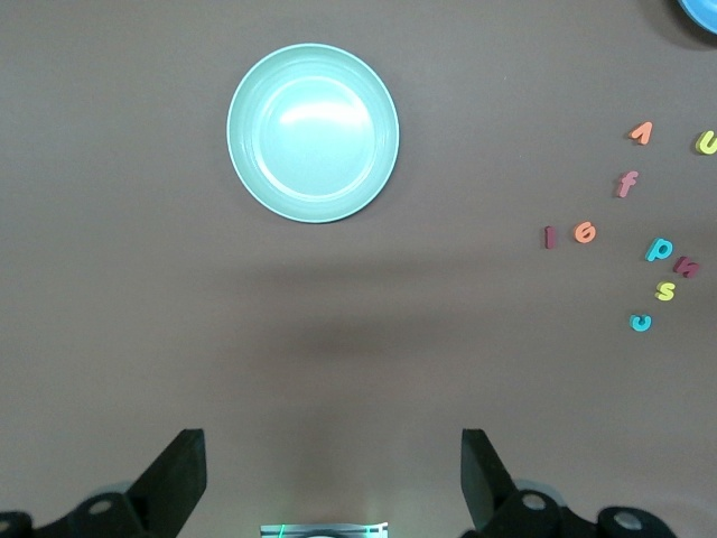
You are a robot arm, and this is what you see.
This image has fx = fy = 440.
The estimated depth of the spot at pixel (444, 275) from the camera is 562 mm.
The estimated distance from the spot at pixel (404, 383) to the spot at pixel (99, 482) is 474 mm.
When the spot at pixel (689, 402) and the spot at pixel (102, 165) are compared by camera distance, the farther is the spot at pixel (689, 402).
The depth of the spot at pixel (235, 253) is 553 mm.
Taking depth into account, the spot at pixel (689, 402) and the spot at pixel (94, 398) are 838 mm apart.
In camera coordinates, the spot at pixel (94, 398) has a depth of 601 mm.
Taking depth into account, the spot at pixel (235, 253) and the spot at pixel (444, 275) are 268 mm apart.
